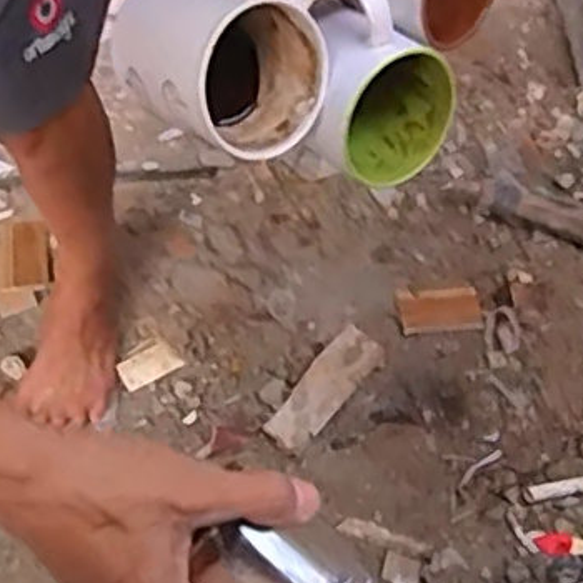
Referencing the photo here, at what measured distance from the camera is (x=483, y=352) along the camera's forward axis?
3.694 ft

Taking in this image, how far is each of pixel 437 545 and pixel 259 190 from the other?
51.3cm

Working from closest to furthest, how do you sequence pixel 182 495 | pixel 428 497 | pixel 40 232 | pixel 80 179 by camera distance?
pixel 182 495, pixel 80 179, pixel 428 497, pixel 40 232

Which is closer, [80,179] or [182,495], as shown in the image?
[182,495]

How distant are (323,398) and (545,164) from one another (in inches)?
18.12

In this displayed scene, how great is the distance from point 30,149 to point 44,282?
16.93 inches

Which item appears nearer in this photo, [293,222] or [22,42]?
[22,42]

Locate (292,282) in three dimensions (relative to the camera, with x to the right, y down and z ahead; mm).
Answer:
(2, -11, 1167)

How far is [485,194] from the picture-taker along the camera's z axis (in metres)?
1.214

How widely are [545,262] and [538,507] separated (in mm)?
320

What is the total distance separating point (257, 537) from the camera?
436 millimetres

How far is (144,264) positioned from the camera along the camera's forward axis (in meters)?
1.179

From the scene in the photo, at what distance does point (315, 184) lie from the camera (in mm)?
1245

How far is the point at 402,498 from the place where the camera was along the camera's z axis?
1.043 metres

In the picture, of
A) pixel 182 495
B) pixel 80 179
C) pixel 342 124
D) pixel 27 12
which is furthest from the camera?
pixel 80 179

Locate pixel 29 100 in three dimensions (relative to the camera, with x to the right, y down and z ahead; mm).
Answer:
(-185, -134, 690)

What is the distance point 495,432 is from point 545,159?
0.403m

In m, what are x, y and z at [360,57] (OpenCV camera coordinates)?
(0.037, -0.125, 0.517)

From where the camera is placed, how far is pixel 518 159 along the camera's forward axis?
4.157ft

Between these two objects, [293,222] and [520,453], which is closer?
[520,453]

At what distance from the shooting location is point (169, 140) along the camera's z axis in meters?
1.278

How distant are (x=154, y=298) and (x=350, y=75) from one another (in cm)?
68.0

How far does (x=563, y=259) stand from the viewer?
3.881 ft
